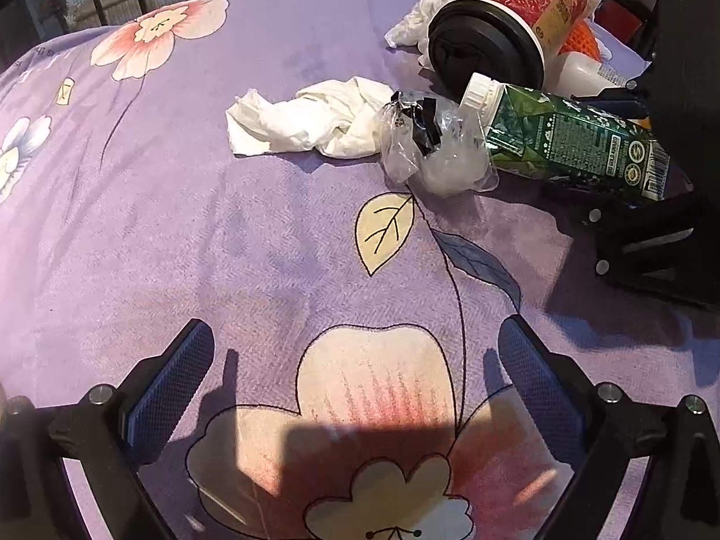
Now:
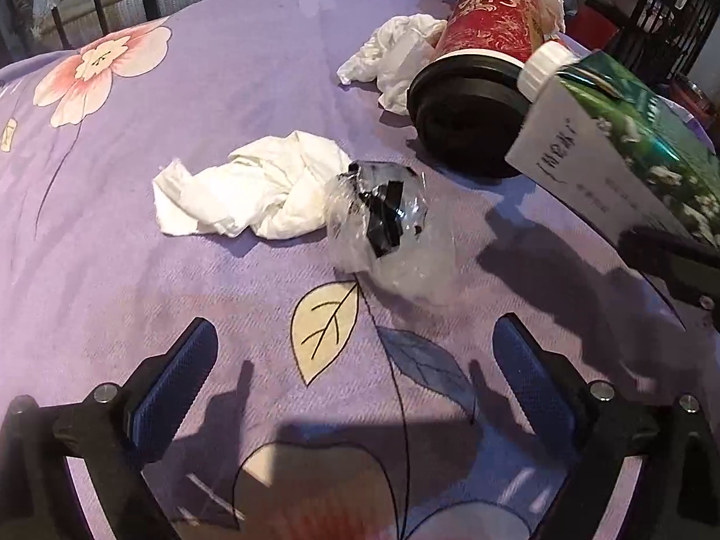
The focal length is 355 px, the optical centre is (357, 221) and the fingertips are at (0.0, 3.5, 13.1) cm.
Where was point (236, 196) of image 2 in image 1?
[308, 119]
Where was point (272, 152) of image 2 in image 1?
[336, 90]
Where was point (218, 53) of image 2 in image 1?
[274, 20]
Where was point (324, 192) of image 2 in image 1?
[379, 117]
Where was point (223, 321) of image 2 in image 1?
[293, 223]
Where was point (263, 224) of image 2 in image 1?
[330, 144]
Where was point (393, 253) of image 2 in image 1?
[436, 150]
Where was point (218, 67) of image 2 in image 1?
[275, 31]
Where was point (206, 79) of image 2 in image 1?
[265, 40]
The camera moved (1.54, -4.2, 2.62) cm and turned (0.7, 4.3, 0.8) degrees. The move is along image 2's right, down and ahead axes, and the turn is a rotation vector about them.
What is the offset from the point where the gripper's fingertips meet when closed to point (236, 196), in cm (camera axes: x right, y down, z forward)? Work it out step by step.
Match in image 1: (308, 119)
Lens distortion: small
Corrected for the turn = (308, 119) rotated by (-0.7, -4.3, -0.8) degrees = (279, 123)
Disparity in y = 123 − 196 = -73 px
Pixels from centre = 123 − 221 = -98 px
Depth = (focal length × move down − pixels from centre × move ahead) / disparity = (355 × (-4.2) − (-98) × 2.62) / (-73) = (-1491 − (-256.76)) / (-73) = -1234.24 / (-73) = 16.9 cm
Right of the camera ≈ -6.0 cm
Down from the camera ≈ -1.2 cm
Offset = (right, down, depth) − fingertips = (-6.0, -1.2, 16.9) − (0.0, 3.5, 13.1) = (-6.0, -4.7, 3.8) cm
Would closing now pinch that exact spot? no
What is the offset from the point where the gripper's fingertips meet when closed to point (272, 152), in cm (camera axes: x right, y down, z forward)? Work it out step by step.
Match in image 1: (336, 90)
Lens distortion: too large to triangulate
Depth ≈ 18.8 cm
Right of the camera ≈ -4.6 cm
Down from the camera ≈ -3.8 cm
Offset = (right, down, depth) − fingertips = (-4.6, -3.8, 18.8) − (0.0, 3.5, 13.1) = (-4.6, -7.3, 5.7) cm
Would closing now pinch that exact spot? no
